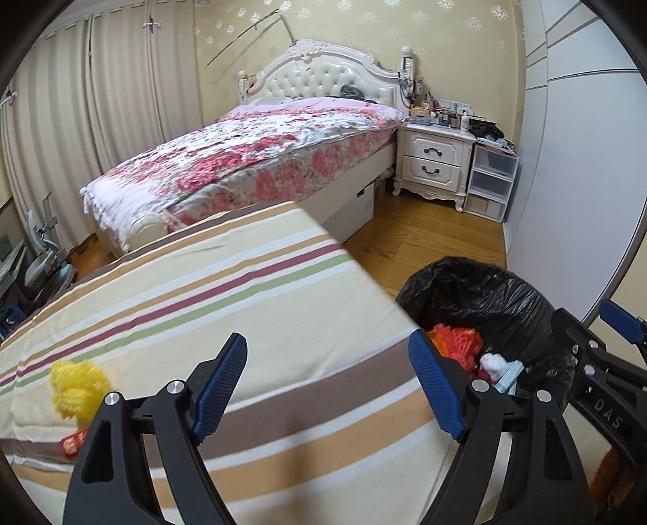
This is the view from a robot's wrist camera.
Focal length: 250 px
Operator: Looking at this photo, is point x=288, y=103 or point x=200, y=322 farther from where the picture was taken?
Robot: point x=288, y=103
Operator: How much depth separates point x=467, y=312 from point x=377, y=122 (inches)? No need to be exact.
Robot: 33
Operator: Let me know the depth of point x=248, y=208. Answer in inches. No need to be exact.
Robot: 14
Operator: Measure how far point x=248, y=208 and point x=377, y=122 are from each other. Answer in inches. No need to be exact.
Robot: 46
Operator: Which is farther from the spot the photo was taken from, point x=419, y=400 or point x=452, y=379?
Robot: point x=419, y=400
Operator: Now find how far point x=288, y=103 is from point x=467, y=312. Answer in inches. No need to be exact.
Robot: 79
